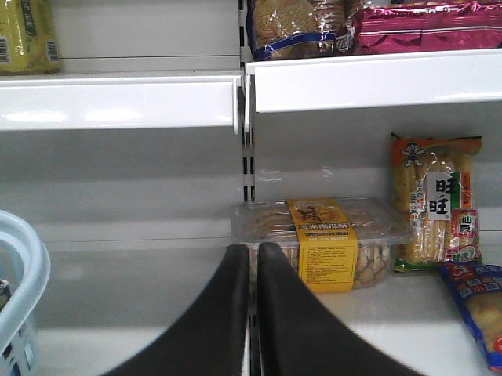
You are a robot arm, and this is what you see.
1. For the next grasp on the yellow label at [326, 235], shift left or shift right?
Right.
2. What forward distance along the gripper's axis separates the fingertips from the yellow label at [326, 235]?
0.334m.
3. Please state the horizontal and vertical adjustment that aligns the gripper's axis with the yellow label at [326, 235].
0.098m right and 0.180m down.
